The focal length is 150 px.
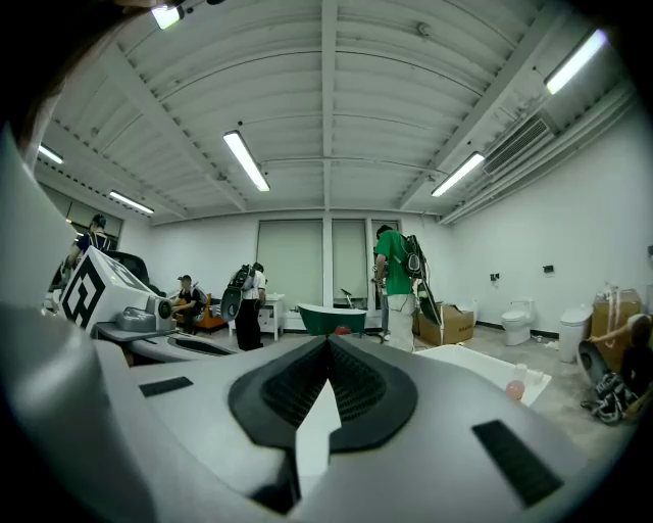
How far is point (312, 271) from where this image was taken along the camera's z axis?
352.9 cm

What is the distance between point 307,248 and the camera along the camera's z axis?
3.599 m

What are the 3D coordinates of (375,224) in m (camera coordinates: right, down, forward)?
(1.196, -0.907, 3.732)

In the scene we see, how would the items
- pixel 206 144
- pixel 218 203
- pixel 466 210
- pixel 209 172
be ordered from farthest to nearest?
1. pixel 218 203
2. pixel 466 210
3. pixel 209 172
4. pixel 206 144

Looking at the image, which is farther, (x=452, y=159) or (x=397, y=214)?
(x=397, y=214)

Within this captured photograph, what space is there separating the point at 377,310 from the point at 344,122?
3.438 meters

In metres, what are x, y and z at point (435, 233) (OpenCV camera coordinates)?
(2.793, -0.702, 3.539)

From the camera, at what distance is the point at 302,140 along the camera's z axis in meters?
1.826

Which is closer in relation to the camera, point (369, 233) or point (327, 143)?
point (327, 143)

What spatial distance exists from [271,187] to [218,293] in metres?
2.817

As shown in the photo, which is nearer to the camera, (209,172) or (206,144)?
(206,144)

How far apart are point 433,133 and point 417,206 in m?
2.083

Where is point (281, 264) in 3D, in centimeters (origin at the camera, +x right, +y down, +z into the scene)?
(-112.0, 9.1, 354.3)

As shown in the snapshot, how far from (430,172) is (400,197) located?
114.8cm

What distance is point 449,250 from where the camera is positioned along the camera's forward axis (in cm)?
343.9

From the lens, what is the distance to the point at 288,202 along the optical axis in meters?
3.404

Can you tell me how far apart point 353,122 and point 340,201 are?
194.1 centimetres

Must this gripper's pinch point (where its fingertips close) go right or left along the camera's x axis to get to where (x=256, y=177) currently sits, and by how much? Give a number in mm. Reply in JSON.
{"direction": "left", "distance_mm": 1094}

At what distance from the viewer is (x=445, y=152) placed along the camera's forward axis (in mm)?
1659

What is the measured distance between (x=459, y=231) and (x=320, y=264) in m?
3.636

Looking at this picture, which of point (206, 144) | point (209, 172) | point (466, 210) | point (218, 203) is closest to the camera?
point (206, 144)

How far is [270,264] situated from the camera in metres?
3.539

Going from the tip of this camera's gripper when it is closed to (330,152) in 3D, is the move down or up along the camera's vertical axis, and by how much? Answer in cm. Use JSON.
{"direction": "up", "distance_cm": 151.6}

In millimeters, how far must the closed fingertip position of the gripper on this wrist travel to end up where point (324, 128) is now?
2068

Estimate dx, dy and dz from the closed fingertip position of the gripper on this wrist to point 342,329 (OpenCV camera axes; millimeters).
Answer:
(199, 911, 1927)

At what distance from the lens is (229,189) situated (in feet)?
8.673

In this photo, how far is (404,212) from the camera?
3.648 metres
